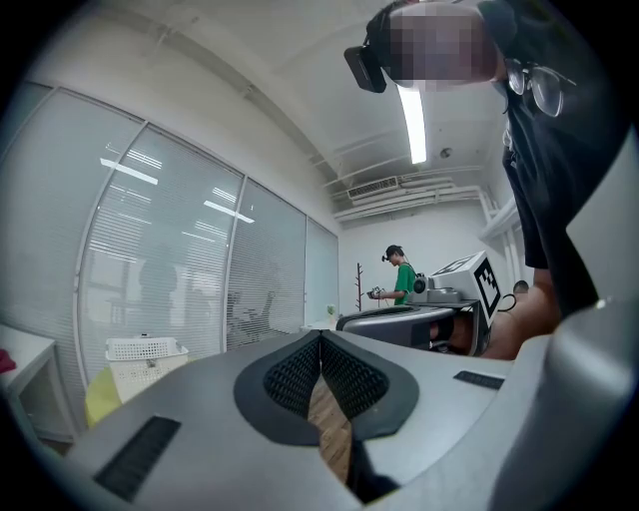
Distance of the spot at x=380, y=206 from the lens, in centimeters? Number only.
258
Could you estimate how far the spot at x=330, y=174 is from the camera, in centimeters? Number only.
281
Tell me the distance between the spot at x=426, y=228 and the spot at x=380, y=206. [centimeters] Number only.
98
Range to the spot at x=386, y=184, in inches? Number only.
87
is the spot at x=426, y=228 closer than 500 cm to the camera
Yes
